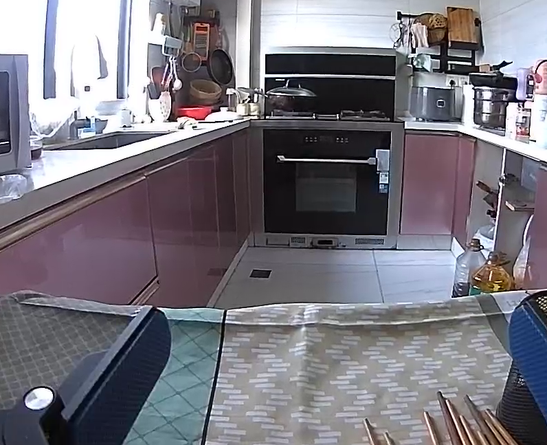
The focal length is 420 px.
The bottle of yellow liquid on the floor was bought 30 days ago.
Q: Could you work out the distance between the patterned tablecloth at 309,381 and the surface at 317,114 in feet? Roughly is fine. Spell it out.
A: Eight feet
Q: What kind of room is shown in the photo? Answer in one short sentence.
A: The photo shows a kitchen.
Q: From this vantage point, how far off is the surface at 317,114 in feet? Roughly is fine. Spell it out.
A: Eight feet
Q: Report the depth value at the patterned tablecloth at 309,381. In feet, please. Roughly is fine. Spell it out.
A: One foot
Q: The surface at 476,153 is how far from the camera in feet? Roughly is fine. Spell it out.
A: Seven feet
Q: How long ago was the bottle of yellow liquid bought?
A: 30 days ago
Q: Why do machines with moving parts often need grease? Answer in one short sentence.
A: Grease cuts down friction and wear between the moving parts.
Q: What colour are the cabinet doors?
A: Dusky pink or mauve
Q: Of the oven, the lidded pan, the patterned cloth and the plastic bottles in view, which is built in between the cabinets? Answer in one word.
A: Oven
